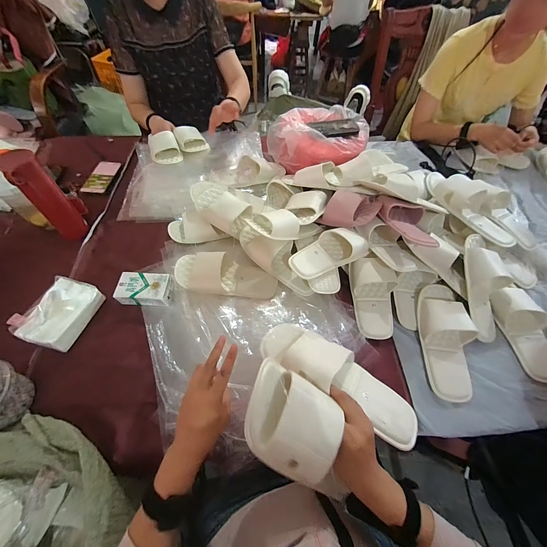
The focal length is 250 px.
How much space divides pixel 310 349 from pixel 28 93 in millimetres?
1697

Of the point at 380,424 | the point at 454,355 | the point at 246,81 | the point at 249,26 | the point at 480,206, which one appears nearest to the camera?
the point at 380,424

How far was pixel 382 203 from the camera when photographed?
591 millimetres

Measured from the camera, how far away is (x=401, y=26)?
0.98 m

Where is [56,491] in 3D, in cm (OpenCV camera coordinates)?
(-38.9, 39.1, 44.0)

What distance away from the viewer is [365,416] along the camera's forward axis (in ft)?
1.18

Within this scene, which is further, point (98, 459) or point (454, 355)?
point (454, 355)

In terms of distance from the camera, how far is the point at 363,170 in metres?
0.64

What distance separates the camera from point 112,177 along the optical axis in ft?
2.49

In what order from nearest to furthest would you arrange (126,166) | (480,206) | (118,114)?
(480,206)
(126,166)
(118,114)

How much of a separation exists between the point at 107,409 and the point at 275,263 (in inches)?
16.94

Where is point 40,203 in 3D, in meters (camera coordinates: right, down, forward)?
(-0.515, -0.154, 0.543)

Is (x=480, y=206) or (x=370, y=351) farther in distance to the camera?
(x=480, y=206)

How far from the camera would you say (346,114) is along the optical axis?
0.80 metres

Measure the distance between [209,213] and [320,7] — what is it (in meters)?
2.12

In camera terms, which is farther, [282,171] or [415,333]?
[282,171]

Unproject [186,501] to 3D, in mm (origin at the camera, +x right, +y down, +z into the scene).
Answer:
(-115, 303, 326)

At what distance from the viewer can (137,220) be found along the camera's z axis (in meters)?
0.67

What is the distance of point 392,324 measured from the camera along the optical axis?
55.0 cm

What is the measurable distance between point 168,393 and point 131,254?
0.36 meters

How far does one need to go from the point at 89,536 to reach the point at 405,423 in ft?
1.62

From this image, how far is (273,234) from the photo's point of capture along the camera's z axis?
1.762ft

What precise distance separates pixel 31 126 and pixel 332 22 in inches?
76.34
